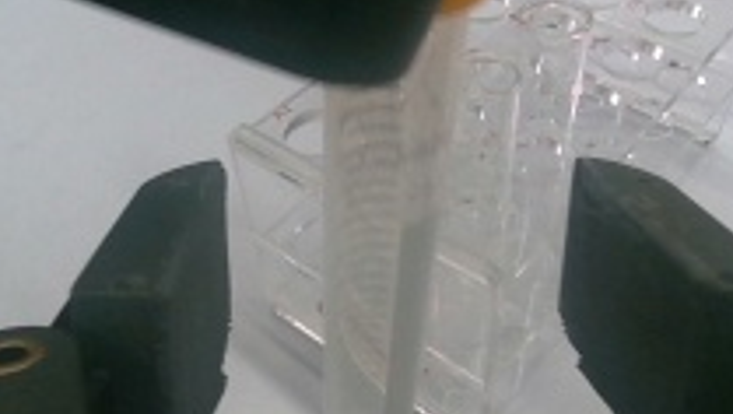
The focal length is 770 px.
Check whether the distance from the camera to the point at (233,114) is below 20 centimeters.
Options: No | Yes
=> No
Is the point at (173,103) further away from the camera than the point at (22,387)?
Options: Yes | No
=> Yes
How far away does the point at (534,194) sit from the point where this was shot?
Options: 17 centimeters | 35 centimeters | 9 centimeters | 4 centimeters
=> 17 centimeters
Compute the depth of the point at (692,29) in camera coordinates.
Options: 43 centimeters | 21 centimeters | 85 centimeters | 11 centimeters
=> 21 centimeters
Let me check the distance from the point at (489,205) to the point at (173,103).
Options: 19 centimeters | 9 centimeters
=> 19 centimeters
